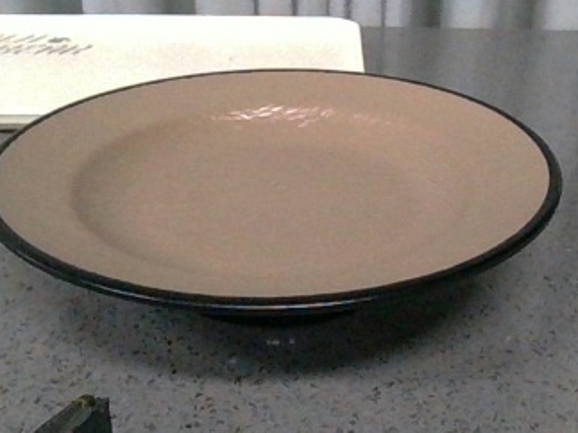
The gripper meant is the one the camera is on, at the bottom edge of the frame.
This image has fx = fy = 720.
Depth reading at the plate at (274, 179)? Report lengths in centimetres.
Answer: Close to 33.2 cm.
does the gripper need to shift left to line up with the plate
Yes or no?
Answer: yes
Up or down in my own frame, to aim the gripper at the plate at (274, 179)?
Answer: Move the gripper down.
